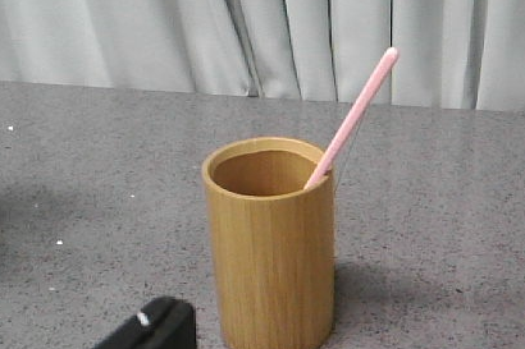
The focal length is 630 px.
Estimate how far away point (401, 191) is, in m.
0.625
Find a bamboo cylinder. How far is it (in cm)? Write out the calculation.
Pixel: (270, 225)
Edge pixels: (213, 256), (333, 242)
Apparent span = √((333 - 213)² + (256 - 242)²) = 121 px
Physical span ≈ 7.6 cm
Distance from the camera = focal length × physical span / apparent span = 630 × 7.6 / 121 = 39.6 cm
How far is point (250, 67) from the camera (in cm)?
82.4
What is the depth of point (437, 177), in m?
0.650
